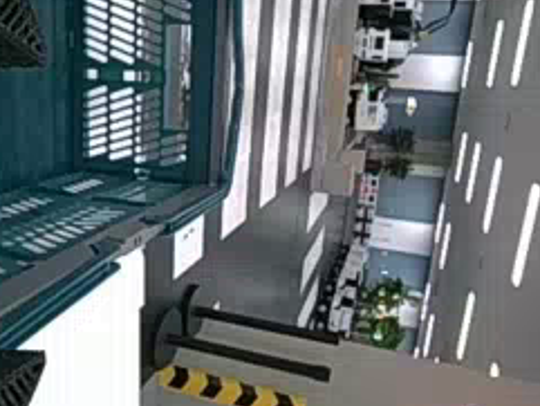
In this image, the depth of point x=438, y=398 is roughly 267.8 centimeters.
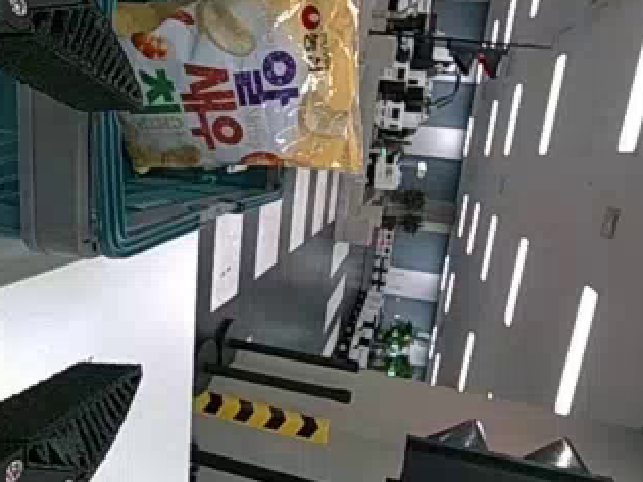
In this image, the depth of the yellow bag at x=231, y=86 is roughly 36.6 centimeters.
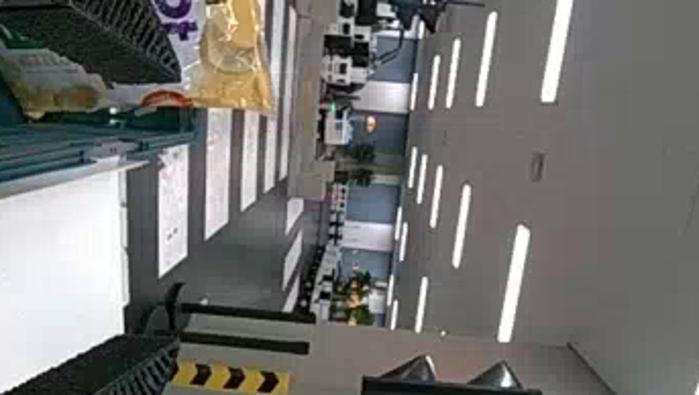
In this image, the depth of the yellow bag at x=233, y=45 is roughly 38.4 centimeters.
